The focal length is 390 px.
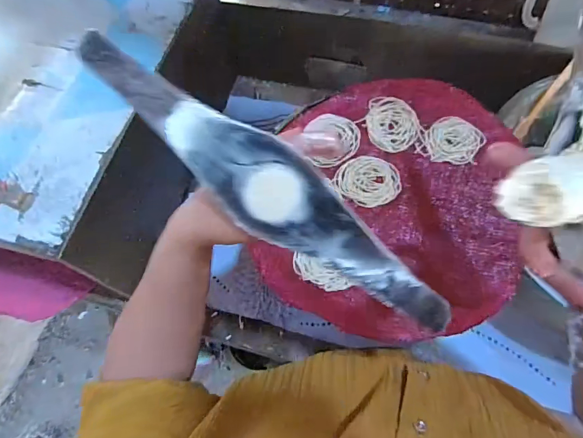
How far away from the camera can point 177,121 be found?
251mm

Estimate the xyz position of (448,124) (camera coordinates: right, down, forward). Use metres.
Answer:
(0.213, -0.127, 0.526)

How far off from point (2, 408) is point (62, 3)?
4.368 feet

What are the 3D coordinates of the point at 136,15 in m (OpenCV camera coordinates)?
(-0.248, -0.326, 0.624)

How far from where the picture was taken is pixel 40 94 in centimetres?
56.3

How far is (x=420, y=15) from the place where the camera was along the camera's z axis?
0.77 metres

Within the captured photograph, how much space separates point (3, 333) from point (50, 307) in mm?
779

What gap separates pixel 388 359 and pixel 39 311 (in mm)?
632

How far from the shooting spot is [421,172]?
19.80 inches

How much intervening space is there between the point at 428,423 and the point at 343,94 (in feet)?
1.41

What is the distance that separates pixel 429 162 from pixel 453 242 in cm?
11.2

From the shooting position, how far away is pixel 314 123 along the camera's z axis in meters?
0.53

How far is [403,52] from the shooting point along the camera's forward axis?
788mm

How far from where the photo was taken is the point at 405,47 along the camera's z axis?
0.78 meters

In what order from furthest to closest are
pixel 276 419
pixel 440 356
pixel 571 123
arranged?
pixel 440 356, pixel 276 419, pixel 571 123

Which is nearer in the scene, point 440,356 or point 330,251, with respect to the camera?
point 330,251

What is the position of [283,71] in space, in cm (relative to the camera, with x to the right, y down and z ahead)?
(-1.7, -31.5, 83.1)

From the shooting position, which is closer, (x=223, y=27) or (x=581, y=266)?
(x=581, y=266)

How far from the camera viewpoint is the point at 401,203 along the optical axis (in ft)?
1.60

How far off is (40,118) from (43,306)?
0.35 m

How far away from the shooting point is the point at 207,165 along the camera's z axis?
25.9 centimetres

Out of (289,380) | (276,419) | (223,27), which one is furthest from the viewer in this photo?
(223,27)

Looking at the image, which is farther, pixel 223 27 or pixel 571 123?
pixel 223 27
